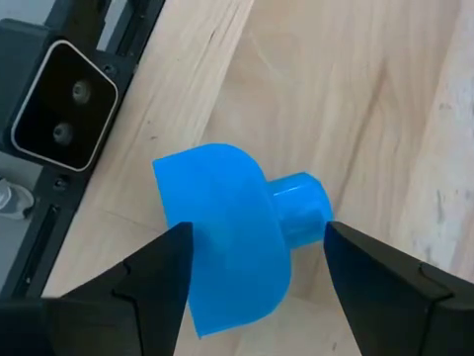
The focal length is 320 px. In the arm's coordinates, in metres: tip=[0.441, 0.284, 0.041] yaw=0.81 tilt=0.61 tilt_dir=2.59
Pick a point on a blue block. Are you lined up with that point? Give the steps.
Blue block: pixel (226, 232)
Where the gripper would land if lowered straight down: (258, 235)
Gap right in the picture ≈ -0.011 m
Gap up in the picture ≈ 0.001 m
Picture right, in the arm's axes = (cos(yaw), sin(yaw)) = (cos(0.81), sin(0.81)) = (0.689, 0.724)
Picture up, in the arm's axes = (-sin(yaw), cos(yaw)) = (-0.724, 0.689)
Move = gap right × picture right + gap up × picture up = -0.011 × (0.689, 0.724) + 0.001 × (-0.724, 0.689) = (-0.008, -0.007) m
Target = tip + move = (0.441, 0.284) + (-0.008, -0.007) = (0.433, 0.277) m
Distance to move = √((-0.008)² + (-0.007)²) = 0.011 m
Lined up (within 0.02 m)? 0.011 < 0.02, so yes
